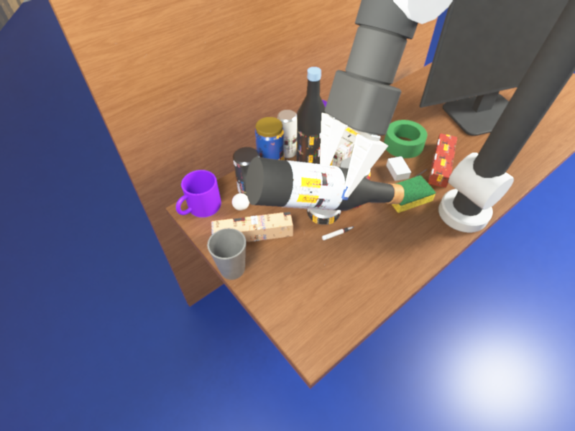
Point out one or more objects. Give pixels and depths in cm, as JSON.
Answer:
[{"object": "ball", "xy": [240, 202], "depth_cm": 97.9}, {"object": "bottle", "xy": [311, 186], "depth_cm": 49.1}, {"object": "monitor", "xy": [486, 57], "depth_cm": 106.9}]

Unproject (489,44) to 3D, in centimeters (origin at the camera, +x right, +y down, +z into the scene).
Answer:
(53.4, -45.4, 103.8)

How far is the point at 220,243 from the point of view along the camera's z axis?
33.98 inches

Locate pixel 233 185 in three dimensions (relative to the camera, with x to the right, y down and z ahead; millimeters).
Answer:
(-146, -81, 1067)

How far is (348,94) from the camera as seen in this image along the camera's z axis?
18.55 inches

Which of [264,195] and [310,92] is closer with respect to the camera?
[264,195]

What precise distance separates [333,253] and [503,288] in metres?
1.353

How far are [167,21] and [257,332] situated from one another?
128.4cm

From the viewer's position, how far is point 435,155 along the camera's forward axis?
42.64 inches

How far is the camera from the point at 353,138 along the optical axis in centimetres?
108.8

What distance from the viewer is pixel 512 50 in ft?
3.543

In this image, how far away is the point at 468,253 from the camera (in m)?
2.005

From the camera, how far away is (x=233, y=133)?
133.4cm

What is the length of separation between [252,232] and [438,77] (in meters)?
0.666

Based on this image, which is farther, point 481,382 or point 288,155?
point 481,382

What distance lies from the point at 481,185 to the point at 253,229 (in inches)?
20.39

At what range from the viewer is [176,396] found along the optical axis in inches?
62.36

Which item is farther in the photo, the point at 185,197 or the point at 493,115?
the point at 493,115
